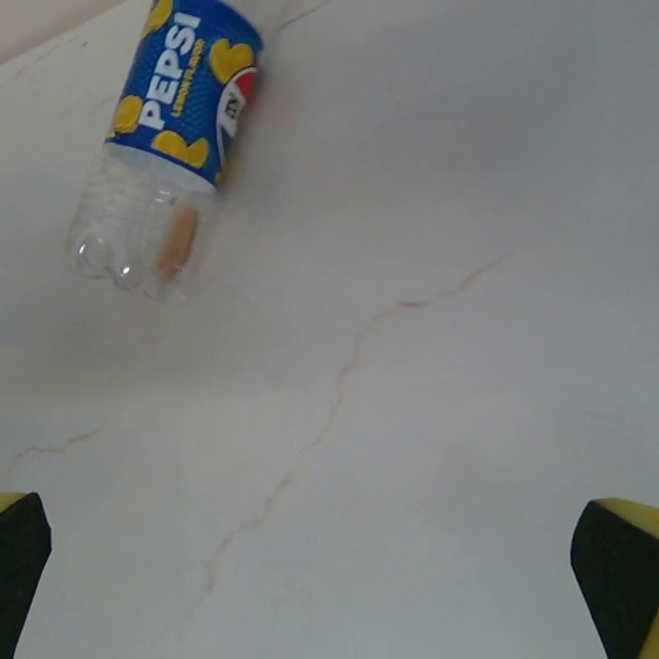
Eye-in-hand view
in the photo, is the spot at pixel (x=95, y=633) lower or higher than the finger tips lower
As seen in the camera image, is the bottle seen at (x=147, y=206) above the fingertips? yes
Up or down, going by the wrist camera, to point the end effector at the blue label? up
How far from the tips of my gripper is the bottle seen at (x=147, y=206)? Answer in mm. about 191 mm
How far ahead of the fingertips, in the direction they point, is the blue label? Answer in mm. about 196 mm
